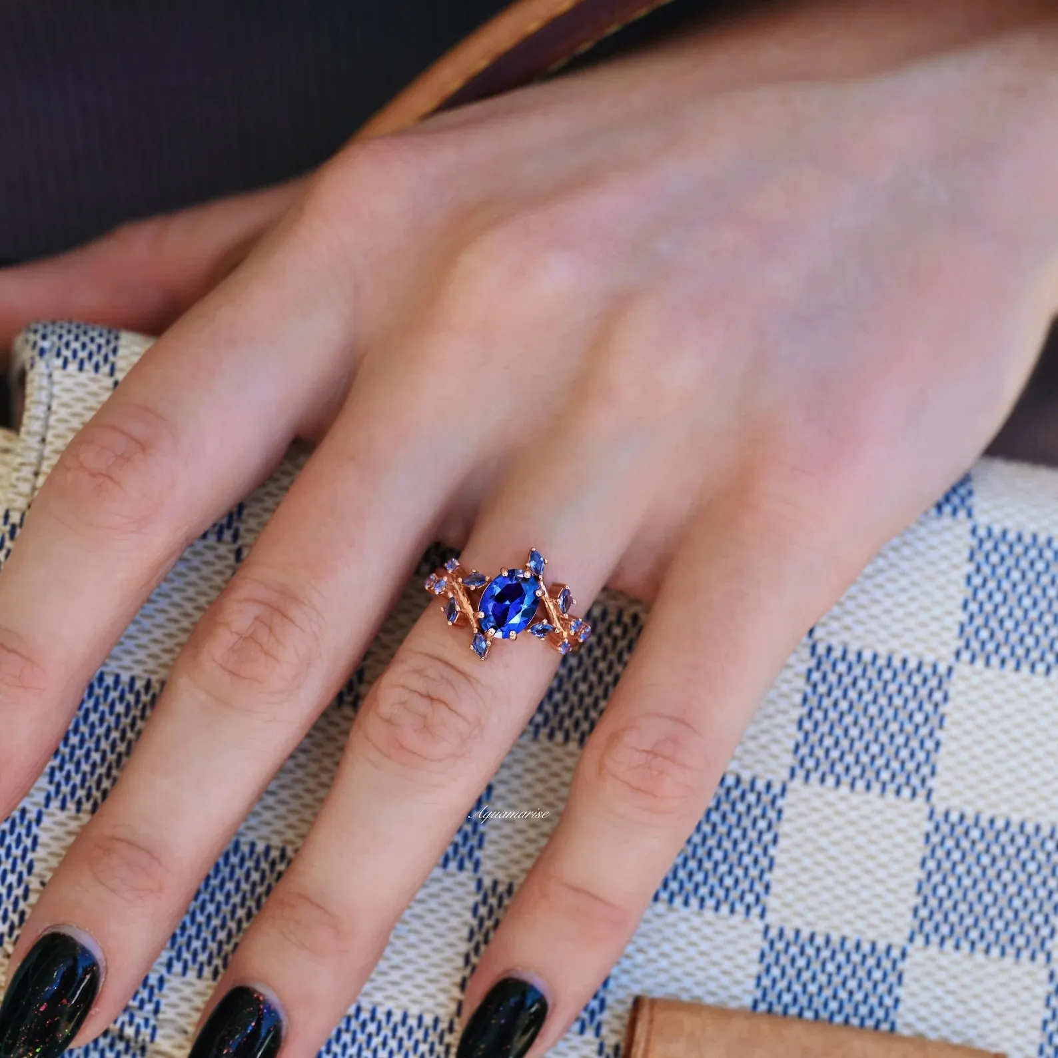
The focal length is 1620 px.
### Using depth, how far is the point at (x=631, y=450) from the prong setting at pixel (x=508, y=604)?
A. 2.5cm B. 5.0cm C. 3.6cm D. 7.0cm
A

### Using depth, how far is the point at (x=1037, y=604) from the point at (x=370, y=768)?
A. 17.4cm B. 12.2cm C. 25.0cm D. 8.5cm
D

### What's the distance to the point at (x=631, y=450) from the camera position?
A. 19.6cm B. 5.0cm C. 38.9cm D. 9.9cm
A

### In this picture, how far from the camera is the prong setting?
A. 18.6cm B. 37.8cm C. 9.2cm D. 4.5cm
A

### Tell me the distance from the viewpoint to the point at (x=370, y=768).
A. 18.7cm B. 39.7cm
A

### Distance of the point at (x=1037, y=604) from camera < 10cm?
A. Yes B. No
B

